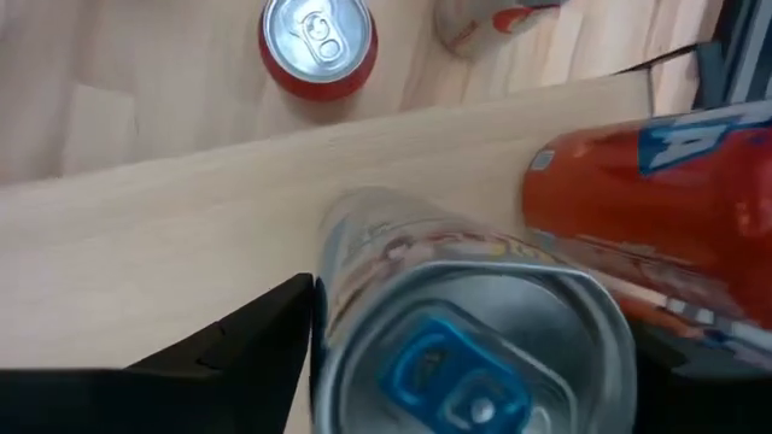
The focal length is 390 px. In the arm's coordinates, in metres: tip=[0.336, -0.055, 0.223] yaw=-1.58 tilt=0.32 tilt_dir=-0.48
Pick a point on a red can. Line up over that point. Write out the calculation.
Red can: at (651, 181)
Spot straight below the gripper: (420, 285)
Error right in the image ≈ 0.070 m
Error up in the image ≈ 0.030 m
Image right, in the arm's axes = (cos(yaw), sin(yaw)) = (cos(-1.58), sin(-1.58)) = (-0.009, -1.000)
Image up, in the arm's axes = (-sin(yaw), cos(yaw)) = (1.000, -0.009)
Move = error right · image right + error up · image up = 0.070 · (-0.009, -1.000) + 0.030 · (1.000, -0.009) = (0.029, -0.070) m
Target = tip + move = (0.336, -0.055) + (0.029, -0.070) = (0.365, -0.125) m
Length of the move = √(0.029² + (-0.070)²) = 0.076 m
Lined up already (within 0.02 m)? 0.076 ≥ 0.02, so no
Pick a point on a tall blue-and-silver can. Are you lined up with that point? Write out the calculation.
Tall blue-and-silver can: at (465, 332)
Spot straight below the gripper: (420, 285)
Error right in the image ≈ -0.005 m (measured parallel to the ground, though from here the point appears right of the landing spot)
Error up in the image ≈ 0.005 m (measured parallel to the ground, though from here the point appears below the landing spot)
Image right, in the arm's axes = (cos(yaw), sin(yaw)) = (cos(-1.58), sin(-1.58)) = (-0.009, -1.000)
Image up, in the arm's axes = (-sin(yaw), cos(yaw)) = (1.000, -0.009)
Move = error right · image right + error up · image up = -0.005 · (-0.009, -1.000) + 0.005 · (1.000, -0.009) = (0.005, 0.005) m
Target = tip + move = (0.336, -0.055) + (0.005, 0.005) = (0.341, -0.050) m
Length of the move = √(0.005² + 0.005²) = 0.007 m
Lined up (within 0.02 m)? 0.007 < 0.02, so yes
